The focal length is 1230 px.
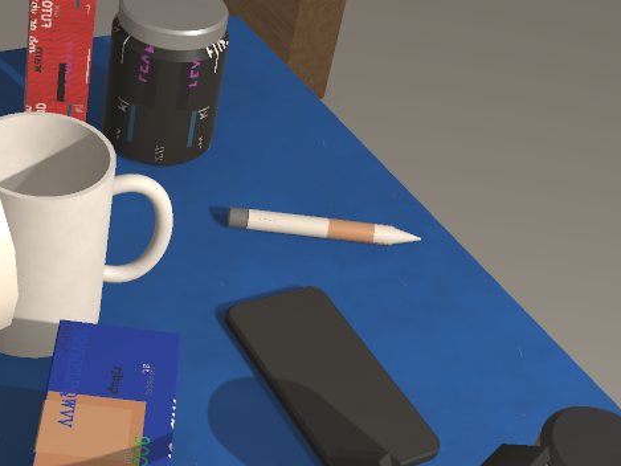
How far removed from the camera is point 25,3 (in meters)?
2.585

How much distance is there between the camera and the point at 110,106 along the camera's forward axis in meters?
0.823

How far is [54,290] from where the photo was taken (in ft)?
2.151

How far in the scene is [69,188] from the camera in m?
0.698

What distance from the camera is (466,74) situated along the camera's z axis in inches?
106.14

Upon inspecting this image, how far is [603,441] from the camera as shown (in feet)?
1.732

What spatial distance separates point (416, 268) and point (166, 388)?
26.6cm

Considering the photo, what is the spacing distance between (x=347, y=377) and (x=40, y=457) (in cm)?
21.8

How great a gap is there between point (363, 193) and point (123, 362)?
1.010 ft

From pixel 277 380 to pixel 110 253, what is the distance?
0.144 m

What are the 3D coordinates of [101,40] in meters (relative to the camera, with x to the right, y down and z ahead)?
(-0.162, -0.149, 0.949)

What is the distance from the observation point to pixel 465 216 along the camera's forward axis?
229.4 cm

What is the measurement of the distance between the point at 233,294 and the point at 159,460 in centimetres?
21.4

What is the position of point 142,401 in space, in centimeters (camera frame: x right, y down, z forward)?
(-7.9, 7.9, 57.6)

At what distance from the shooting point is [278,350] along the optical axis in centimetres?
71.3

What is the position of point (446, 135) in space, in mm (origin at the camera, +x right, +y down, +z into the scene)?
(276, -197, 2494)

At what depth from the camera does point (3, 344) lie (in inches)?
26.70
